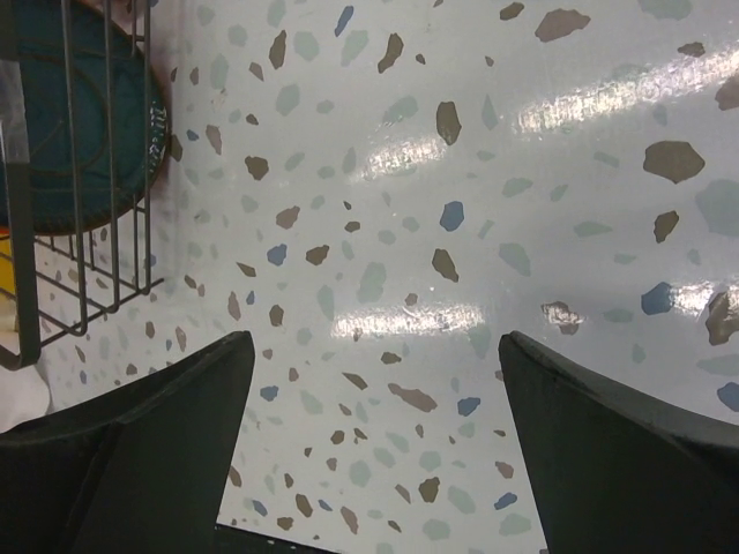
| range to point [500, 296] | 22.8 centimetres |
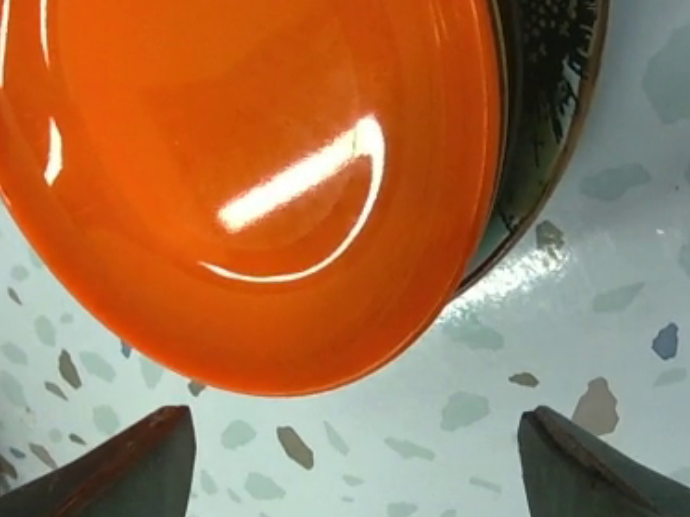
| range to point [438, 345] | 22.3 centimetres |
